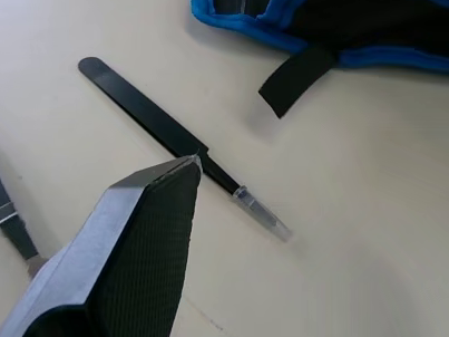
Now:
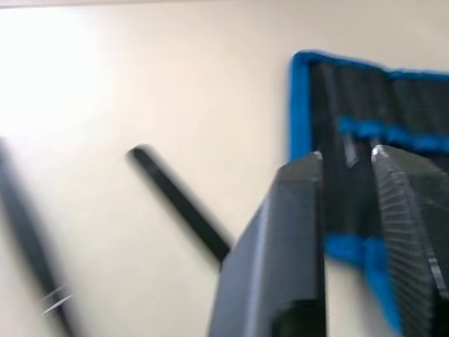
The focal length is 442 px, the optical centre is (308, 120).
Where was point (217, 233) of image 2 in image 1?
[185, 138]
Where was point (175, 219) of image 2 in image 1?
[132, 127]
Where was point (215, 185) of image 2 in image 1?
[175, 90]
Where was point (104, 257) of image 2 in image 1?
[54, 172]
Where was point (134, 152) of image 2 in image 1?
[79, 66]
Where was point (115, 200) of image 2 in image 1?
[63, 115]
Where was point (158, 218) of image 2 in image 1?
[113, 128]
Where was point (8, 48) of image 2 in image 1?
out of view
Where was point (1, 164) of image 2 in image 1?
out of view
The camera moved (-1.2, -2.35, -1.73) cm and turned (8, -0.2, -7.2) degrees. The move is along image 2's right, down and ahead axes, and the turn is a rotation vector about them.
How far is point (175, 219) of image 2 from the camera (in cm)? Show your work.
Match in image 1: (132, 127)
Lens distortion: small
With the camera's turn undone = (132, 127) rotated by (-8, 0.2, 7.2) degrees = (129, 167)
Parallax in y = 167 - 219 = -52 px
Pixels from centre = 167 - 120 = 47 px
Depth = (focal length · move down - pixels from centre · move ahead) / parallax = (442 · (-2.35) - 47 · (-1.73)) / (-52) = (-1038.7 - (-81.31)) / (-52) = -957.39 / (-52) = 18.4 cm
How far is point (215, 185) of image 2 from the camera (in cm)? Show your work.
Match in image 1: (175, 90)
Lens distortion: small
With the camera's turn undone = (175, 90) rotated by (-8, 0.2, 7.2) degrees = (178, 135)
Parallax in y = 135 - 185 = -50 px
Pixels from centre = 135 - 120 = 15 px
Depth = (focal length · move down - pixels from centre · move ahead) / parallax = (442 · (-2.35) - 15 · (-1.73)) / (-50) = (-1038.7 - (-25.95)) / (-50) = -1012.75 / (-50) = 20.3 cm
